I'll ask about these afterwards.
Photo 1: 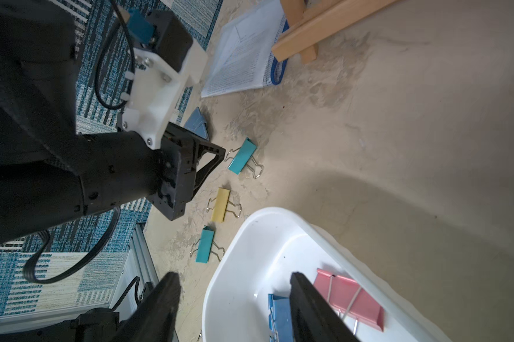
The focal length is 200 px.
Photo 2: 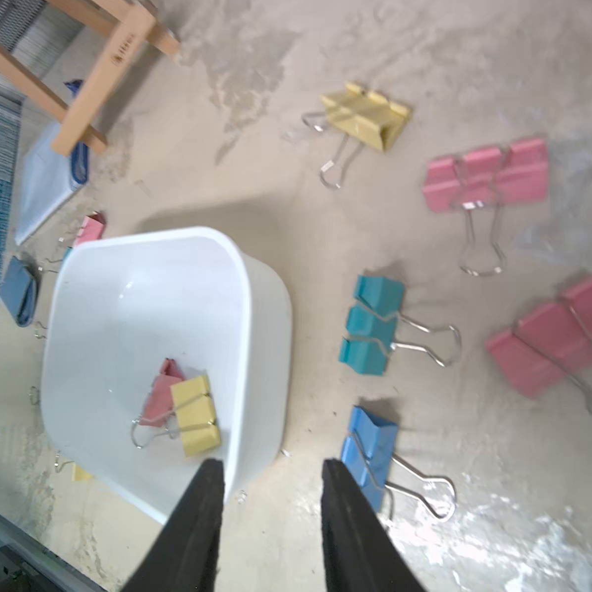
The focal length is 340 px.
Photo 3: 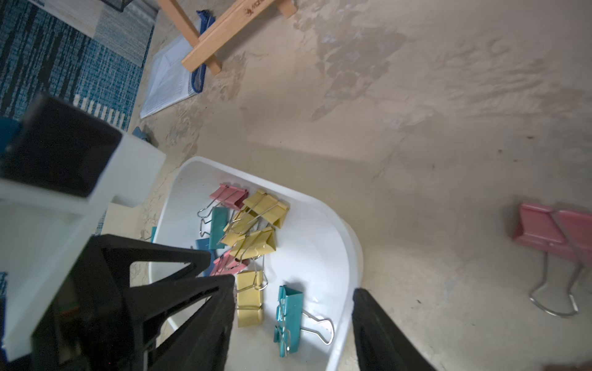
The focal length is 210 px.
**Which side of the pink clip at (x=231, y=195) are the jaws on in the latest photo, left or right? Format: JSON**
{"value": "right"}

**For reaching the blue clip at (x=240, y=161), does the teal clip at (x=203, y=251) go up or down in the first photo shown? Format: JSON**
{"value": "up"}

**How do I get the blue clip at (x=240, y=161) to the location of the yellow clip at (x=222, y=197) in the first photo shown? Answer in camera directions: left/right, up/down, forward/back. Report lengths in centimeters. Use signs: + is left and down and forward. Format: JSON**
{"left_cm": 2.8, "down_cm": 5.4, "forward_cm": 1.5}

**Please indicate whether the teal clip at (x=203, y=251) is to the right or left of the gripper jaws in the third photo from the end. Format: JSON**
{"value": "left"}

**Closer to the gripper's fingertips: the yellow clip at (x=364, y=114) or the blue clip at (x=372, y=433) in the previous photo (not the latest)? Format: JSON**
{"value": "blue clip"}

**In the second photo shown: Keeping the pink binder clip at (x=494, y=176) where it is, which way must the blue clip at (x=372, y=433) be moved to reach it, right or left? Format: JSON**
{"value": "right"}

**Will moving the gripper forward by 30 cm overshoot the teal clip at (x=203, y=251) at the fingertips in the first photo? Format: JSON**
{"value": true}

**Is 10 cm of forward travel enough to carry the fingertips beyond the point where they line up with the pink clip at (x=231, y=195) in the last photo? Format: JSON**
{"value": false}

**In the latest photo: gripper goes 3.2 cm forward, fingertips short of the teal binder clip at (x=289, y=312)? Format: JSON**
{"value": true}

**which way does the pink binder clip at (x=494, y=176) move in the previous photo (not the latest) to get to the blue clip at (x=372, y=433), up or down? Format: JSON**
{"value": "down"}

